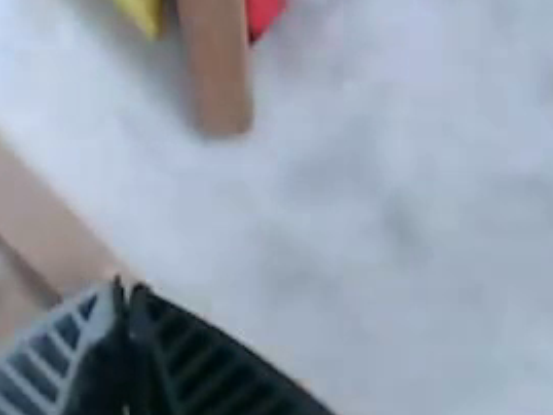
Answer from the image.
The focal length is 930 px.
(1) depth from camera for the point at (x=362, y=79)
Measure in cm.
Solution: About 12.7 cm from the camera.
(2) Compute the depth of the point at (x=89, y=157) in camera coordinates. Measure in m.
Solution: 0.126 m from the camera.
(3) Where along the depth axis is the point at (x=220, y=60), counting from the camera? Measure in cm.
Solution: It's 11.9 cm away.
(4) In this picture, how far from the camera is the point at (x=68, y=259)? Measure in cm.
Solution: Approximately 12.0 cm.
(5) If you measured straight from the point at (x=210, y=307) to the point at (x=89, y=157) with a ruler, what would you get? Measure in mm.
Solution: Roughly 27 mm.
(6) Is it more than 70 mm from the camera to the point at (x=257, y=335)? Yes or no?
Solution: yes
